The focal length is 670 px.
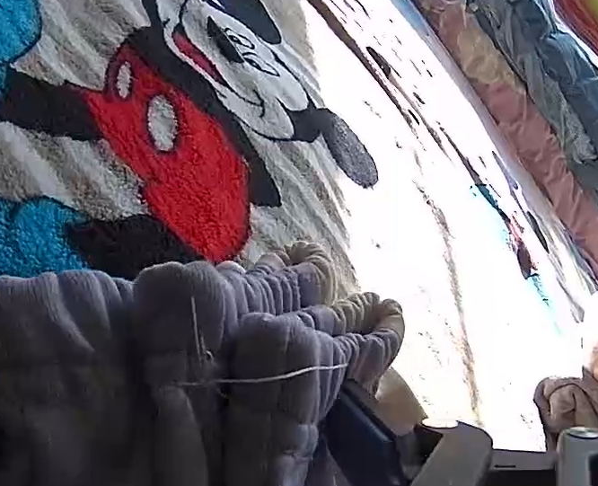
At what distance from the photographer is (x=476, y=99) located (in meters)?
1.058

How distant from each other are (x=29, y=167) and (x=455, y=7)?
1067 mm

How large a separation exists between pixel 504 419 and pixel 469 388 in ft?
0.154

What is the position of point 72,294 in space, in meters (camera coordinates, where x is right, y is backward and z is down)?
(-0.038, -0.108, 0.009)

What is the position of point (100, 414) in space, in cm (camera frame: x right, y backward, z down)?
(-3.2, -10.5, 2.9)

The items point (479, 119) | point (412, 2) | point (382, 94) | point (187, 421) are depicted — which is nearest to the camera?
point (187, 421)

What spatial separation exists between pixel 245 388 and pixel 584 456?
58mm

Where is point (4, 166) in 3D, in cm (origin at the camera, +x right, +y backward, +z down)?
(-7.6, -16.2, -2.0)

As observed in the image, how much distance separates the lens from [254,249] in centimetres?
24.4

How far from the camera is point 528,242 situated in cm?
73.5

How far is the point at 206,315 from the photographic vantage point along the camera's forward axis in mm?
113

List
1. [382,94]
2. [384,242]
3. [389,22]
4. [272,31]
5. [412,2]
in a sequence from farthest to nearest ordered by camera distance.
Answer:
[412,2]
[389,22]
[382,94]
[272,31]
[384,242]

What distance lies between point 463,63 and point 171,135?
96.8 cm

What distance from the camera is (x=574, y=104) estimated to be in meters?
1.163

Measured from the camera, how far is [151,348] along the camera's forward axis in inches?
4.35

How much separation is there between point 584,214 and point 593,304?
0.705 m

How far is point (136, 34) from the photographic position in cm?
25.7

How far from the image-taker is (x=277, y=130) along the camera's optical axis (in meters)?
0.314

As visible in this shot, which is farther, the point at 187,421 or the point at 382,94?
the point at 382,94

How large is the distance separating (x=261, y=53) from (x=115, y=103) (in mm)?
164

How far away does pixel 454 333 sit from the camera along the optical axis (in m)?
0.374

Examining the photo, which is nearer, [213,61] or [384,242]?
[213,61]

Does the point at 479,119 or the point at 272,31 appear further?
the point at 479,119
